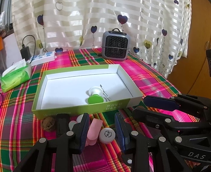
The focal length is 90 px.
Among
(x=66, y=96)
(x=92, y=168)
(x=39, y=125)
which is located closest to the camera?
(x=92, y=168)

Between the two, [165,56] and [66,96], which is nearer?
[66,96]

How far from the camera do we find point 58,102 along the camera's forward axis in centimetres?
20.1

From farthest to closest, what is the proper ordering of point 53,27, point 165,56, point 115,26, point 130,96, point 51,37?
point 165,56 > point 115,26 > point 51,37 > point 53,27 > point 130,96

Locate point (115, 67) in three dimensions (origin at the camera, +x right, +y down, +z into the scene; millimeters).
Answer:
(33, -62, 306)

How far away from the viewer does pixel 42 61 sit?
1.131 feet

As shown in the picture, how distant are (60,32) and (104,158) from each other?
0.527m

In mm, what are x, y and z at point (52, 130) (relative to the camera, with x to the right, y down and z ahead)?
(-98, 82, 138)

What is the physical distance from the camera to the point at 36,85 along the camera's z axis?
233mm

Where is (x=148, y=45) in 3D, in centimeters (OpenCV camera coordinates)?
(34.1, -32.3, 62.5)

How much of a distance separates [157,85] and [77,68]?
28.4 cm

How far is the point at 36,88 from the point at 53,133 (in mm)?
158

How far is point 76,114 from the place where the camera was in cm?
17.3

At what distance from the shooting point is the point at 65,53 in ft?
1.457

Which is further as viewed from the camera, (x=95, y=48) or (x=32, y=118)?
(x=95, y=48)

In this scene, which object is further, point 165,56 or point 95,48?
point 165,56

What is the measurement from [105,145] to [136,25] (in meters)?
0.621

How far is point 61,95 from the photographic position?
217 millimetres

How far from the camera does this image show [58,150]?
5.1 centimetres

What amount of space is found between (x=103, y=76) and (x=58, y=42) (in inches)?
13.48

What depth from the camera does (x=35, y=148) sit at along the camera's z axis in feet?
0.151

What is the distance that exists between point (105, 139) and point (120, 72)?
0.219 metres

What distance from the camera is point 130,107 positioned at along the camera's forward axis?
0.215 metres
